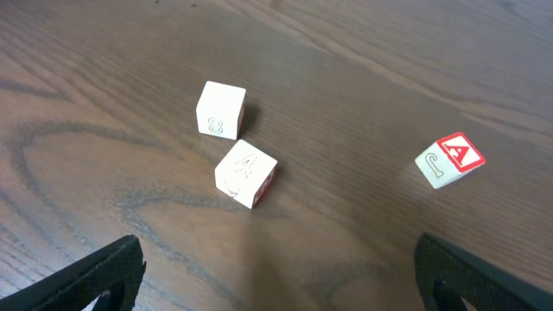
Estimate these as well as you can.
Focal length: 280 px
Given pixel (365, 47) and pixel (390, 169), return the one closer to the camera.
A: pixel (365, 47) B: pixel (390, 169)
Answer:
B
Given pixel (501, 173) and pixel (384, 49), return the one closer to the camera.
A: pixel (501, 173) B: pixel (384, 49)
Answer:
A
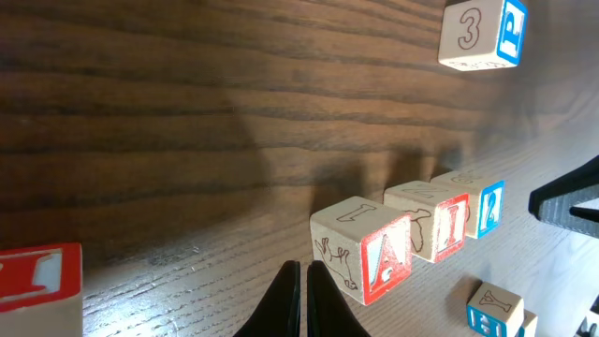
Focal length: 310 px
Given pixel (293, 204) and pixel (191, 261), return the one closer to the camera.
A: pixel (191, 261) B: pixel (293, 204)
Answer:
A
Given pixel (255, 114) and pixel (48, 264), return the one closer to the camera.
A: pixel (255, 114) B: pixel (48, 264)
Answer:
B
